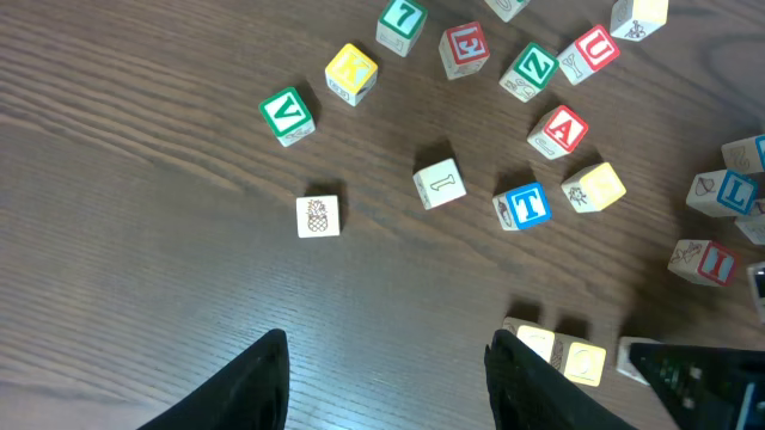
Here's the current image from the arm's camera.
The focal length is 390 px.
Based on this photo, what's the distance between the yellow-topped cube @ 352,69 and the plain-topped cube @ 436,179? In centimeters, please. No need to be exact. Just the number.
11
